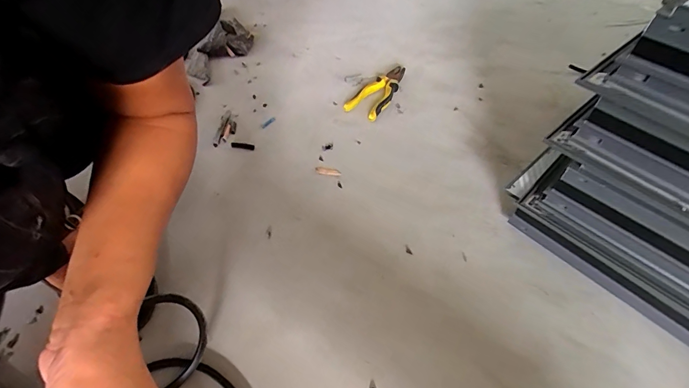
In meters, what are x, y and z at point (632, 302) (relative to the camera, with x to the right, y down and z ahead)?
(0.357, 0.134, 0.457)

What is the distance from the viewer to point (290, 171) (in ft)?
2.018

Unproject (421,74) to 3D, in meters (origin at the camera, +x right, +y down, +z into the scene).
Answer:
(0.168, -0.260, 0.801)

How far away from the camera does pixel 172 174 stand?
31.1 centimetres

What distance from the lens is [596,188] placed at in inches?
16.17

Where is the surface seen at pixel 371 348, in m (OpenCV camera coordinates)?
(0.032, 0.181, 0.430)

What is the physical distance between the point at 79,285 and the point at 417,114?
633mm

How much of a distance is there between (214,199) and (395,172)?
0.297 metres

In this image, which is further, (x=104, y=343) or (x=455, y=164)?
(x=455, y=164)

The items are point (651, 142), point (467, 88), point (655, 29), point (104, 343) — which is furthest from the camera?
point (467, 88)

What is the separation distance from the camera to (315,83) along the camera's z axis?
78.2 cm

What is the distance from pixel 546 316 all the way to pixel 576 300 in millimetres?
51

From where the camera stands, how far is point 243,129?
0.667 m

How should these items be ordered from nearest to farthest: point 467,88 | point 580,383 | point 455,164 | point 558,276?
1. point 580,383
2. point 558,276
3. point 455,164
4. point 467,88

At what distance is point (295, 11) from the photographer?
40.54 inches

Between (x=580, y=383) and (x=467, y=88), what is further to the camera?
(x=467, y=88)

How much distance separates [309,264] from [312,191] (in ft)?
0.437

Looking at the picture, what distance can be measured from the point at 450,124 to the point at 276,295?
468mm

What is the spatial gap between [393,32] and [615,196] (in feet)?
2.197

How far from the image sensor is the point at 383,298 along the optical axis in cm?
46.9

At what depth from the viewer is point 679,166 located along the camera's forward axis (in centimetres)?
36.3

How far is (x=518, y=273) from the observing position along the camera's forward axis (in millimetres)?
495

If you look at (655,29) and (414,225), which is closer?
(655,29)
